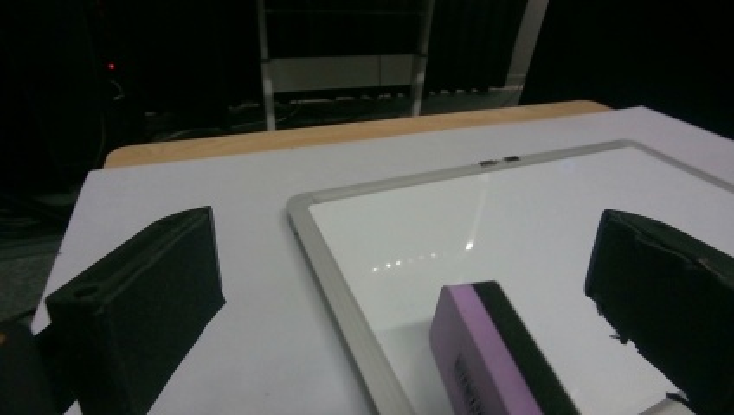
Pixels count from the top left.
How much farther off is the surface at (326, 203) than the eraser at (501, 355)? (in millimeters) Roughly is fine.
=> 174 mm
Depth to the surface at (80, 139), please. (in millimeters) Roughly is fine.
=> 1218 mm
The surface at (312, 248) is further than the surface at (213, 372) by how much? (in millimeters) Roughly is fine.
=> 75 mm
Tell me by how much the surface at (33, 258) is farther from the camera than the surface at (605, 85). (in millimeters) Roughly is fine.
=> 182 mm
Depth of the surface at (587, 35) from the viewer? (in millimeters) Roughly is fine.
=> 1025 mm
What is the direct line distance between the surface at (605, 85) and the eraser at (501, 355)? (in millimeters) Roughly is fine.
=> 1051 mm
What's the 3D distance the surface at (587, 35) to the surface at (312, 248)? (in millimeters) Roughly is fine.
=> 1110 mm
